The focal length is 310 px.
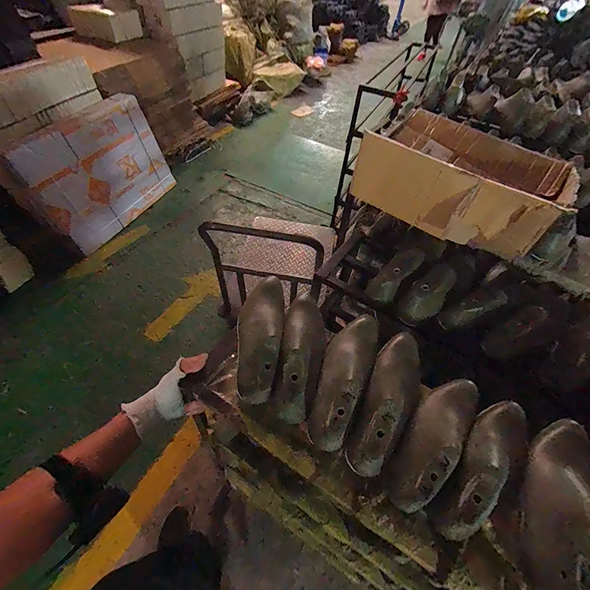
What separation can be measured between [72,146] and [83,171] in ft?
0.496

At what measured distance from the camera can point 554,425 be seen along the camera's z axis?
1.554ft

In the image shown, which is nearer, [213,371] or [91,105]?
[213,371]

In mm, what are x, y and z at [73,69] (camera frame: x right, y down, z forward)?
(-1370, -1394, 1911)

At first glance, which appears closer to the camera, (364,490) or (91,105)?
(364,490)

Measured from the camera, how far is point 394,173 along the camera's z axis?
27.58 inches

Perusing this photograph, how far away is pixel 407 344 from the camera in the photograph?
0.524 m

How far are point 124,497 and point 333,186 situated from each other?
2679mm

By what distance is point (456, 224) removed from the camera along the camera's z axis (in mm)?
629

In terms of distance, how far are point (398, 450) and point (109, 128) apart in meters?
2.596

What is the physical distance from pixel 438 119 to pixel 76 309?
1898mm

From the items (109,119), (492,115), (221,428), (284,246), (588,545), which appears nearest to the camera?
(588,545)

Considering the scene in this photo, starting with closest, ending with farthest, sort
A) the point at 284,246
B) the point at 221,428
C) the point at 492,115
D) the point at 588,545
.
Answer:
the point at 588,545 < the point at 221,428 < the point at 492,115 < the point at 284,246

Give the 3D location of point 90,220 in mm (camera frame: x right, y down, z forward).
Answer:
(-1382, -501, 2085)

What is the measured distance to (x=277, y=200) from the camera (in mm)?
2496

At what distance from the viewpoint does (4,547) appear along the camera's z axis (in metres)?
0.347

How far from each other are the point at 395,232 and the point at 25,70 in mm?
2357

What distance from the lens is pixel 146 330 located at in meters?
1.754

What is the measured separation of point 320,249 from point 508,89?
1059 millimetres

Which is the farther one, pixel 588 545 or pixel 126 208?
pixel 126 208

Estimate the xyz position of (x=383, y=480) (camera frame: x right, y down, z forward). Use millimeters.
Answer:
(118, 249, 414)

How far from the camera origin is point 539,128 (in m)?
1.173

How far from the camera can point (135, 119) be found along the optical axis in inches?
88.82
